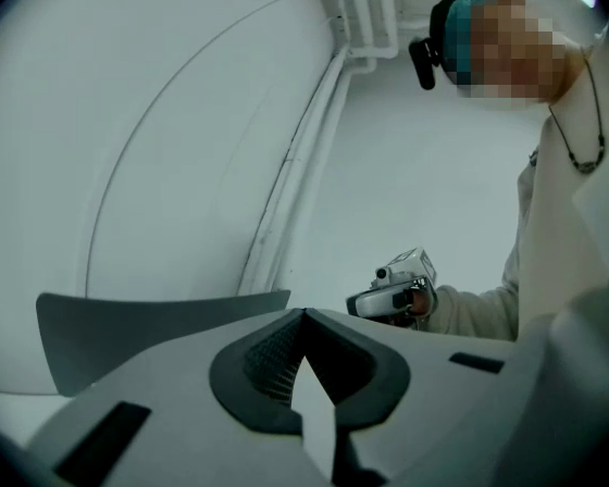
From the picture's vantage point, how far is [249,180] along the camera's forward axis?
23.20 inches

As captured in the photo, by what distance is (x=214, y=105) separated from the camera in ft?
1.153

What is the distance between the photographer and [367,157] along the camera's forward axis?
1.046 m

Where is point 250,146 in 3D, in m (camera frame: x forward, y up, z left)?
(0.536, 0.362, 0.203)

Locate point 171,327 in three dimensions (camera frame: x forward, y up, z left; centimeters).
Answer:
(29.2, -19.6, 29.9)

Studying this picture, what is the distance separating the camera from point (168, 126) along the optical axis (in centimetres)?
27.0

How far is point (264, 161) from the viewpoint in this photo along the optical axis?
632mm

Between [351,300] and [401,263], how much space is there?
0.130 meters

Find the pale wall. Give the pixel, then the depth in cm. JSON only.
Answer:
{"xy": [172, 120], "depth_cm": 27.1}

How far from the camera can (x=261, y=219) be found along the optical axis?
27.51 inches

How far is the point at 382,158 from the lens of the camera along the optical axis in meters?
1.008

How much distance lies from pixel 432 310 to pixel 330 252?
2.520ft

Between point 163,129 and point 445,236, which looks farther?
point 445,236

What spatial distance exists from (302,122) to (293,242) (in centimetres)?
64.1

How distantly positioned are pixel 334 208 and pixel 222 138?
0.768 m

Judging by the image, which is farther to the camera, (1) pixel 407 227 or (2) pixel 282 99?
(1) pixel 407 227

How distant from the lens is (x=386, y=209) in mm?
939

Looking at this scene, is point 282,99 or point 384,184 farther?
point 384,184
